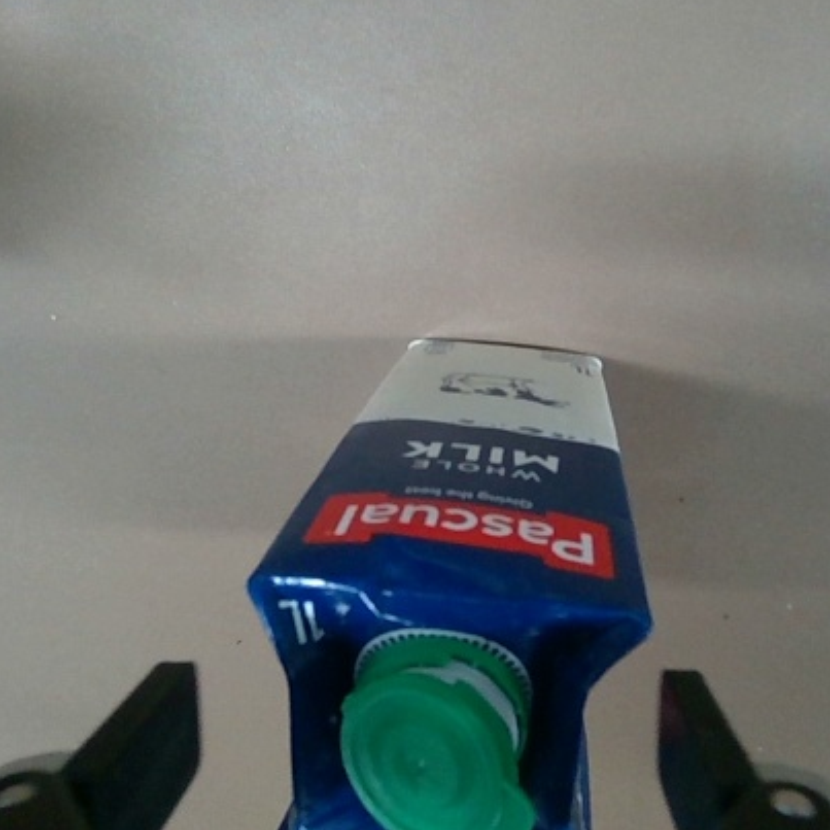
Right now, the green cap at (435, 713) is 5.0 cm from the gripper tips.
